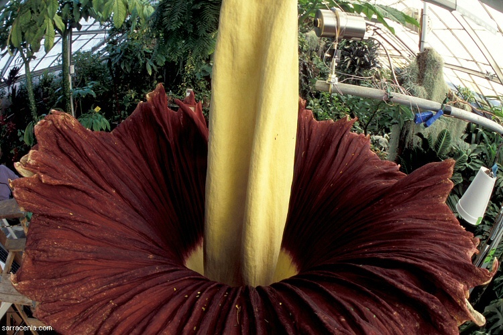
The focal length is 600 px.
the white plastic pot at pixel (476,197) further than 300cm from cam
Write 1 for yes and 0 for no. 0
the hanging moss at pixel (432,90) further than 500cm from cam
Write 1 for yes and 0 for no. 0
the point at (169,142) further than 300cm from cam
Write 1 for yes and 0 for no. 0
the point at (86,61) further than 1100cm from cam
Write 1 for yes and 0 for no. 0
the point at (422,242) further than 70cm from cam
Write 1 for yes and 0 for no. 1
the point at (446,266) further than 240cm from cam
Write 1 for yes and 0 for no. 0
